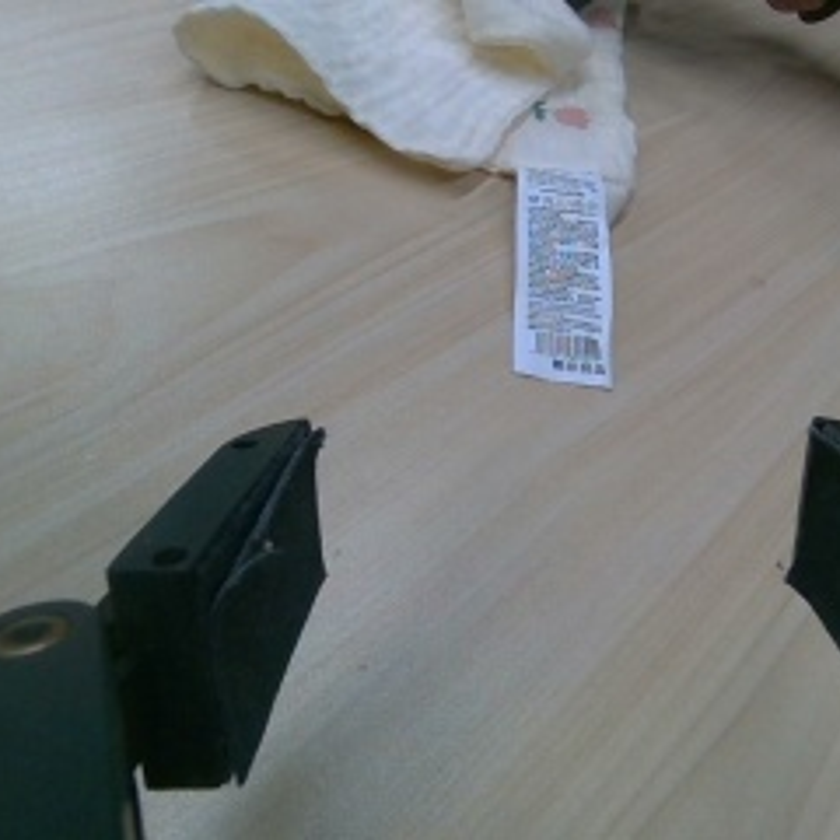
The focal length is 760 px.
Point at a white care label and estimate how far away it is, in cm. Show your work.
Position in the image: (561, 302)
Edge pixels: (516, 278), (610, 278)
Apparent size = 610 - 516 = 94 px
Actual size ≈ 2.9 cm
Depth = focal length × actual size / apparent size = 760 × 2.9 / 94 = 23.4 cm
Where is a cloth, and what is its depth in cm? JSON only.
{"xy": [477, 82], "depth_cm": 27.9}
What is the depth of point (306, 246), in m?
0.214
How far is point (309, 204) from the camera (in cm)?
22.5
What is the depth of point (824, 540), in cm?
9.3
